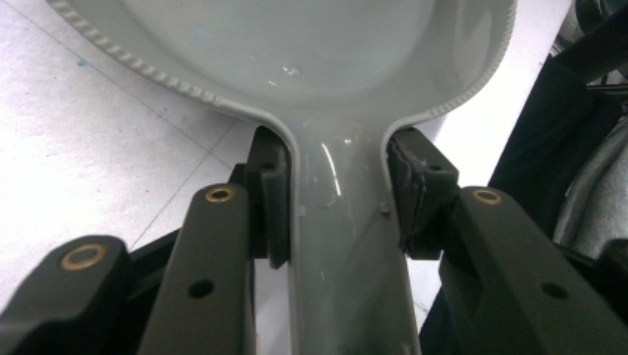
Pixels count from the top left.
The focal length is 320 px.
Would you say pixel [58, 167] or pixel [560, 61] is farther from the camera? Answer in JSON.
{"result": "pixel [560, 61]"}

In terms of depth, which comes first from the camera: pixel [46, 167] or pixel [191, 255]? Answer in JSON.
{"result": "pixel [191, 255]"}

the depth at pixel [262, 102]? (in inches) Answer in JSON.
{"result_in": 4.0}

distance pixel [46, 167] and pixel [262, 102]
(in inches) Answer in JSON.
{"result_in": 2.7}

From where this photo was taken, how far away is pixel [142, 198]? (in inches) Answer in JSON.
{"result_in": 4.1}

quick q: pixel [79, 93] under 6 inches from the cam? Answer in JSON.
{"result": true}

